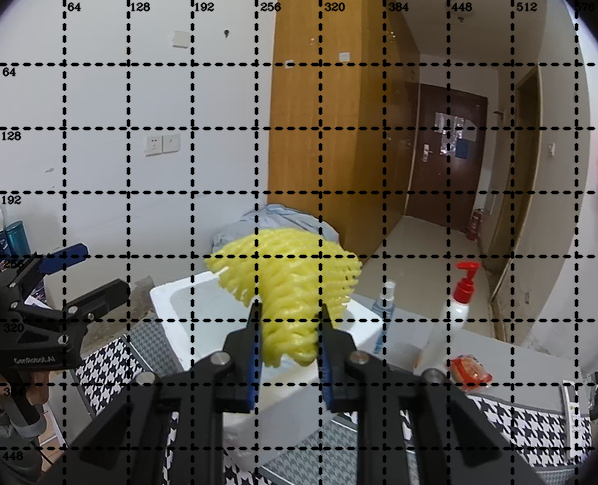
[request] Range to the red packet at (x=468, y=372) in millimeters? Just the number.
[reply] 293
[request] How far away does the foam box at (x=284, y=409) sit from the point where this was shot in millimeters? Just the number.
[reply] 153
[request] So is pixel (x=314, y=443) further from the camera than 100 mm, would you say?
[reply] yes
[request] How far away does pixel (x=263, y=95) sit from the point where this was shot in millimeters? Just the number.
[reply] 1343
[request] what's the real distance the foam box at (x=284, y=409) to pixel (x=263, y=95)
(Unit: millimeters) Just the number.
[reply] 1588
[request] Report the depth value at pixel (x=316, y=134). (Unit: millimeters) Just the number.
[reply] 1346
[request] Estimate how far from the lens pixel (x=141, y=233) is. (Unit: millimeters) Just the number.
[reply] 975
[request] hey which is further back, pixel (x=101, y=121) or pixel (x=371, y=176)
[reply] pixel (x=371, y=176)
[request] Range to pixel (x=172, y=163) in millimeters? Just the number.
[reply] 1014
